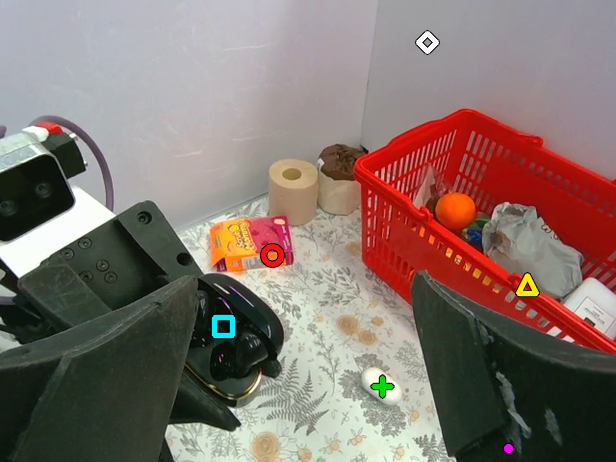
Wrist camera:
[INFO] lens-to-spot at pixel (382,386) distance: 577 millimeters
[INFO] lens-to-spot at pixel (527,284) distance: 445 millimeters
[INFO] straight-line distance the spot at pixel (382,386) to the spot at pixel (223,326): 472 millimeters
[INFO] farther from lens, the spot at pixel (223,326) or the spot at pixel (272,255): the spot at pixel (272,255)
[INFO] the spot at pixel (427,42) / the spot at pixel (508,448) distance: 838 millimeters
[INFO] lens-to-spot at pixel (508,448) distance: 78 millimeters
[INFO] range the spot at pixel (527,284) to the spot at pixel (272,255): 442 millimeters
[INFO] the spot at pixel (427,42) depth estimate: 764 millimeters
